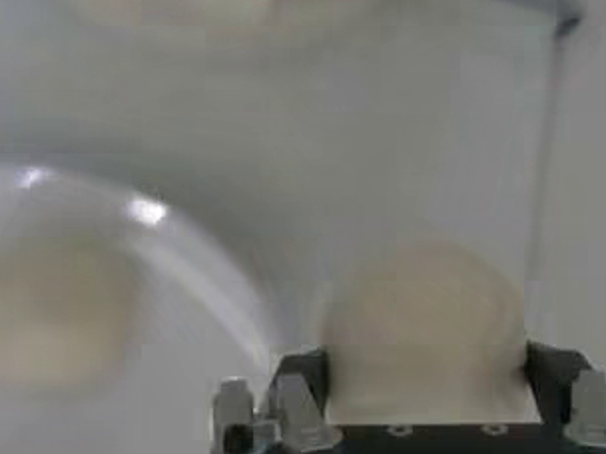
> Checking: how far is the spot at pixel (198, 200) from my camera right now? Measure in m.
0.426 metres
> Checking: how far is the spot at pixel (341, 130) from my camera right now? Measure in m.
0.460 metres
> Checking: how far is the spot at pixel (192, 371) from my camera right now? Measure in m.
0.409 metres
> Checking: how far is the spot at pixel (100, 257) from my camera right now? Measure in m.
0.393 metres
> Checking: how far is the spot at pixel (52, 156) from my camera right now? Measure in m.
0.402 metres
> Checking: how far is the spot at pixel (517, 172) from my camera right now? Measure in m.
0.503 metres
